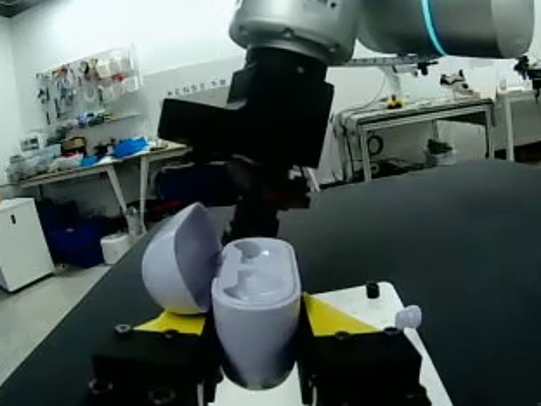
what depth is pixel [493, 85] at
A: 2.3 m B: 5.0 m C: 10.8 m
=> A
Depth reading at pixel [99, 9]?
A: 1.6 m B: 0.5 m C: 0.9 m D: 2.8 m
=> D
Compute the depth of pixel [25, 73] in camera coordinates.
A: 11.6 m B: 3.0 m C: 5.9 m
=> B
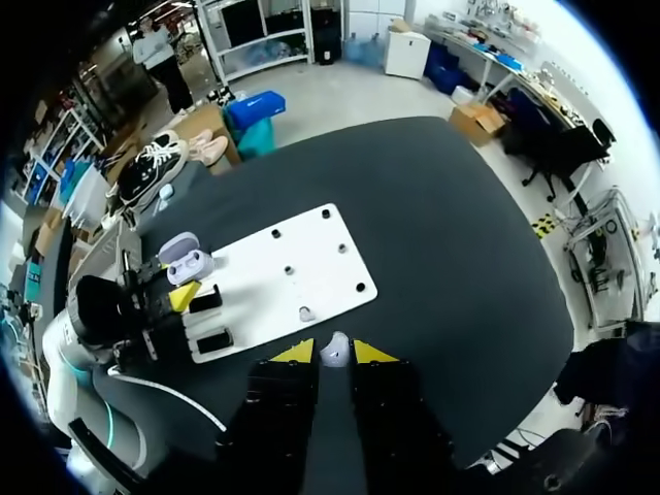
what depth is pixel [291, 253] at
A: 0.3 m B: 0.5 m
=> A
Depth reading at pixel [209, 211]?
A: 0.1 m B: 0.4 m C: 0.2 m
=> B
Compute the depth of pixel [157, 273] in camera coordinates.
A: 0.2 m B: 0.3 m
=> A
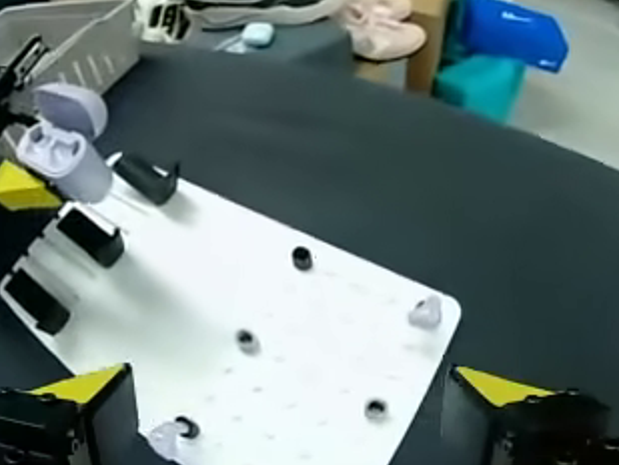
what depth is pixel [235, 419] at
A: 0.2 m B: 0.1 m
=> A
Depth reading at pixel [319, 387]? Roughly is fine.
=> 0.2 m
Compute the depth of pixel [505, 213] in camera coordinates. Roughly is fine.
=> 0.3 m
